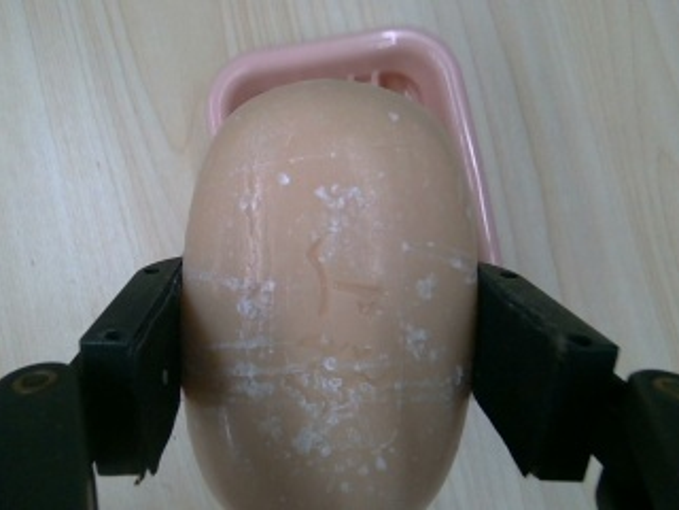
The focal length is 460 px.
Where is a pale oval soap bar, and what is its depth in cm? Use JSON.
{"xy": [332, 247], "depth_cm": 6.8}
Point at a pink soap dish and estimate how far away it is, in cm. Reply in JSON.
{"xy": [395, 58], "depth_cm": 15.2}
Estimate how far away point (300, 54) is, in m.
0.15
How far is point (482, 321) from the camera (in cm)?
8.1
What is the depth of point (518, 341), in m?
0.07
